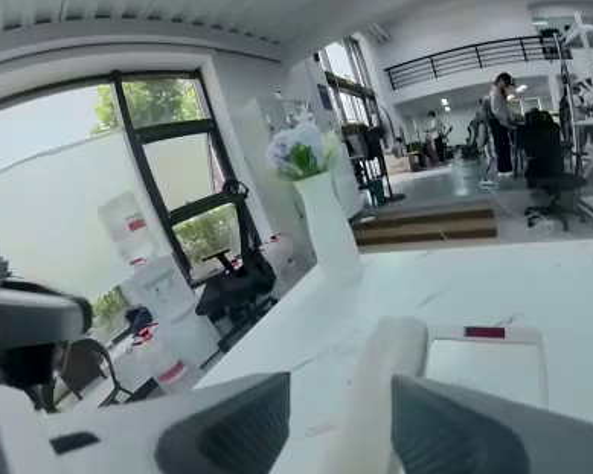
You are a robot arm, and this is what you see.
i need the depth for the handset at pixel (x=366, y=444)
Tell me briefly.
Relative to the camera, the handset at pixel (x=366, y=444) sits at a depth of 4.7 inches.
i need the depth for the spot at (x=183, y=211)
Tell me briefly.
Relative to the camera, the spot at (x=183, y=211) sits at a depth of 90.3 inches.
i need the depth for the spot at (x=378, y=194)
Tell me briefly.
Relative to the camera, the spot at (x=378, y=194) sits at a depth of 136.7 inches.
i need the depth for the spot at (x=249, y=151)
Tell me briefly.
Relative to the camera, the spot at (x=249, y=151) sits at a depth of 95.8 inches.
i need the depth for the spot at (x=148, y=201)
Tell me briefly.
Relative to the camera, the spot at (x=148, y=201) sits at a depth of 78.9 inches.
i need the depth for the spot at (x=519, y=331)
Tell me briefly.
Relative to the camera, the spot at (x=519, y=331) sits at a depth of 5.3 inches.
